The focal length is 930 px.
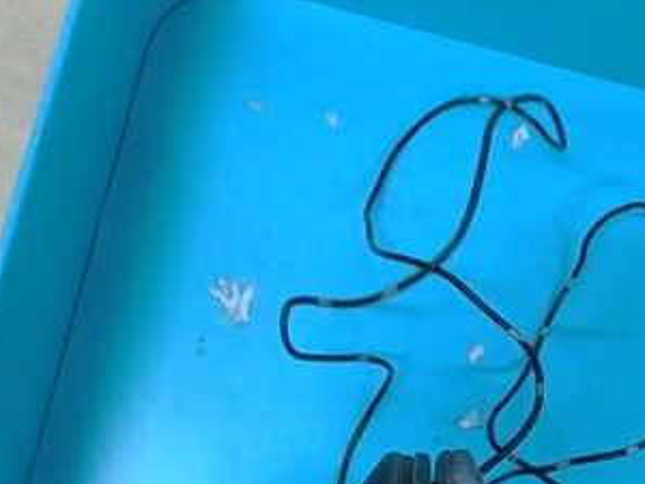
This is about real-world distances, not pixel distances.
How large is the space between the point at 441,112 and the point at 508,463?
8.5 cm

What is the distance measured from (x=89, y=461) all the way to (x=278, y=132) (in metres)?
0.085

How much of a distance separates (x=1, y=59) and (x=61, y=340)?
6.9cm

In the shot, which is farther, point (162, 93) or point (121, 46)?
point (162, 93)

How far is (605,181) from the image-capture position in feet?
0.725

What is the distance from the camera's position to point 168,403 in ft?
0.697

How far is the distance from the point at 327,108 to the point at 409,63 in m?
0.023

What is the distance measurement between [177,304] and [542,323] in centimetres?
8.4

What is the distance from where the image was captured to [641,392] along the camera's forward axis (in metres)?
0.211

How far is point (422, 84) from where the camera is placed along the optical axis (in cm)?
22.6

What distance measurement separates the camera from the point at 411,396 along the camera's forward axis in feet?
0.695

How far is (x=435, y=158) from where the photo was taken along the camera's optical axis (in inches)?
8.77

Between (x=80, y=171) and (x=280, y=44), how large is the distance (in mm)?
60

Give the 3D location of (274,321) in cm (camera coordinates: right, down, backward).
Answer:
(-1.0, 1.8, -21.6)

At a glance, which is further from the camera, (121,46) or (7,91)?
(7,91)

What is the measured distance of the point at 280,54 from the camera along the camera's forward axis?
22.8cm

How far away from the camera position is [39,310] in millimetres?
189

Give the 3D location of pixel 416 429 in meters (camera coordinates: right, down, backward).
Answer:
(0.022, 0.043, -0.211)

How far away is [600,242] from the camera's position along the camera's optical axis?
21.8 cm

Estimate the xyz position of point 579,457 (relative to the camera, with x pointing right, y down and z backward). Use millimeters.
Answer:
(60, 51, -208)
